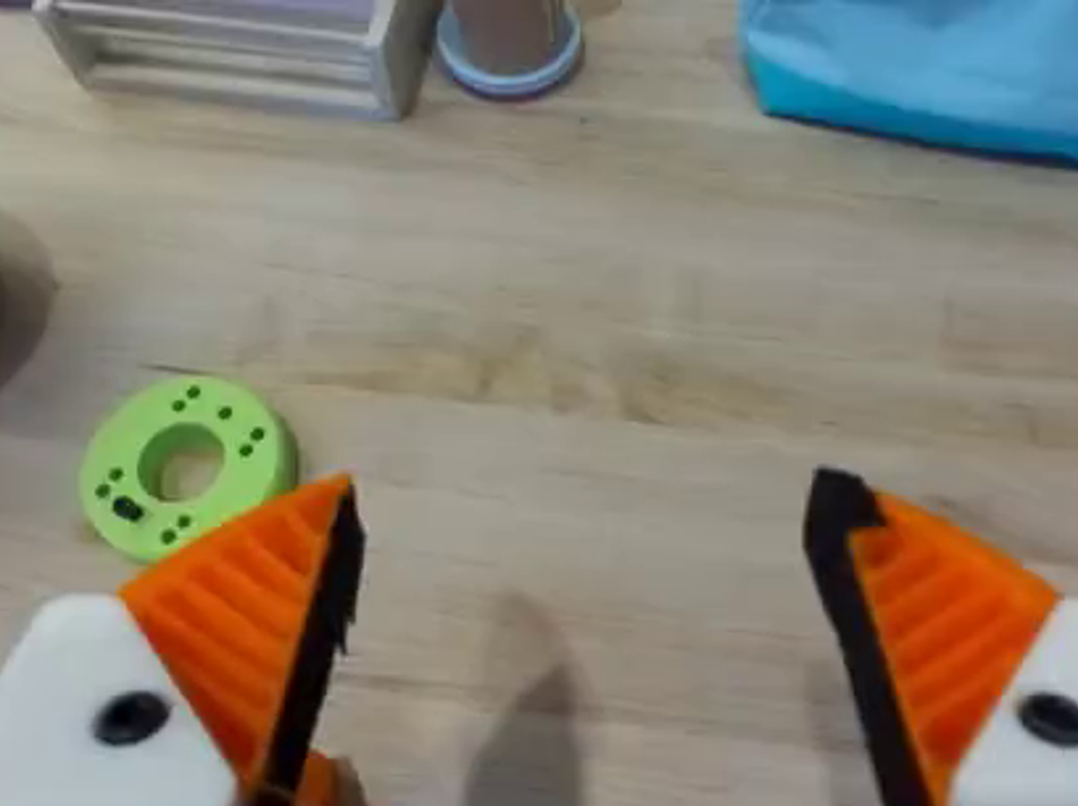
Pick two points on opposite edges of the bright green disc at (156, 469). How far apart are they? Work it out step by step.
True size ≈ 9.0 cm
Edges: (81, 510), (272, 408)
Size in the image = √((272 − 81)² + (510 − 408)²) = 217 px
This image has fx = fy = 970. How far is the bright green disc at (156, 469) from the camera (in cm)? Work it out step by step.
Distance from the camera = focal length × true size / size in the image = 970 × 9.0 / 217 = 40.2 cm
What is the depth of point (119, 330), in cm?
47.1
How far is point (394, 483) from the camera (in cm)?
43.7
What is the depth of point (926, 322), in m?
0.47
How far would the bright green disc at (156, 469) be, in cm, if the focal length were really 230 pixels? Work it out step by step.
Distance from the camera = focal length × true size / size in the image = 230 × 9.0 / 217 = 9.5 cm
